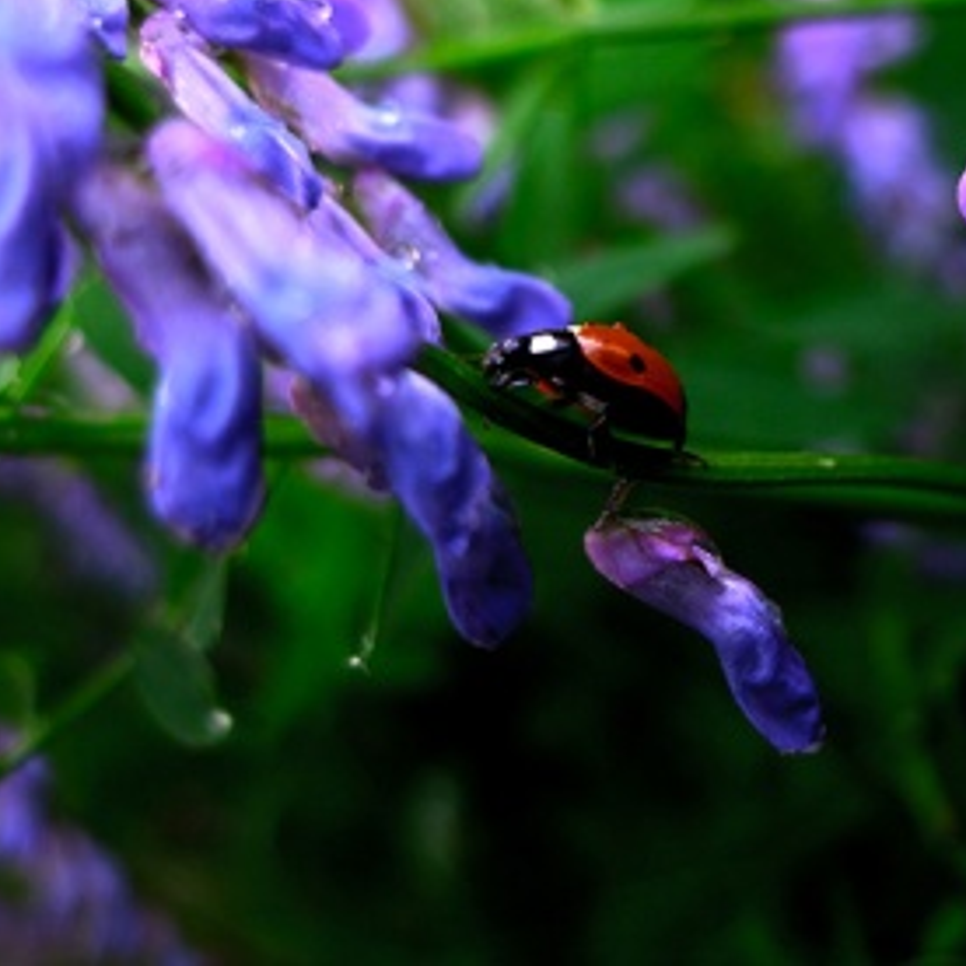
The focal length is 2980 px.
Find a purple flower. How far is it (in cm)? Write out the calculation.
Location: (187, 365)
Edge pixels: (124, 173), (236, 540)
Size in pixels = √((236 − 124)² + (540 − 173)²) = 384 px
True size ≈ 1.2 cm
Depth = focal length × true size / size in pixels = 2980 × 1.2 / 384 = 9.3 cm
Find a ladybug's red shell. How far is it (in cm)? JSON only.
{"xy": [596, 376], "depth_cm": 11.1}
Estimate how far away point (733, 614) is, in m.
0.109
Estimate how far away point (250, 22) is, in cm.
11.2
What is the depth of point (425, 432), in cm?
9.7
